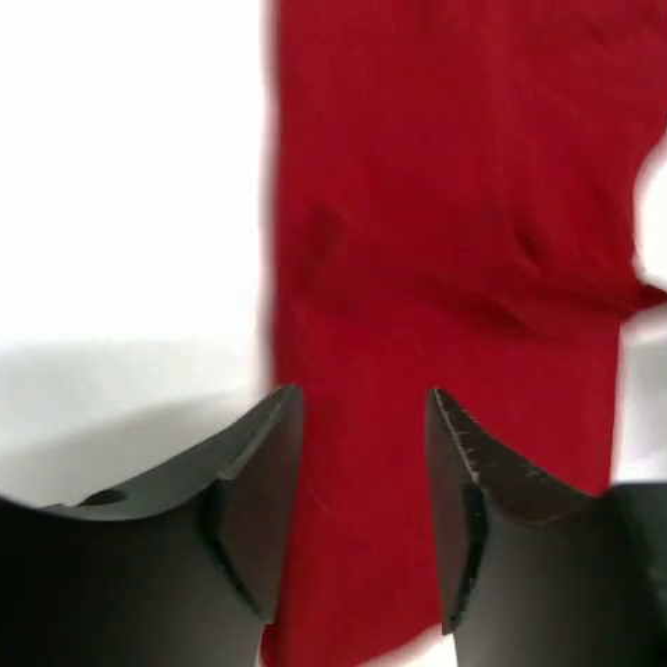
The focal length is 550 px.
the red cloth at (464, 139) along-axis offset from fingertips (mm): 155
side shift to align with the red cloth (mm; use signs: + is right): +44
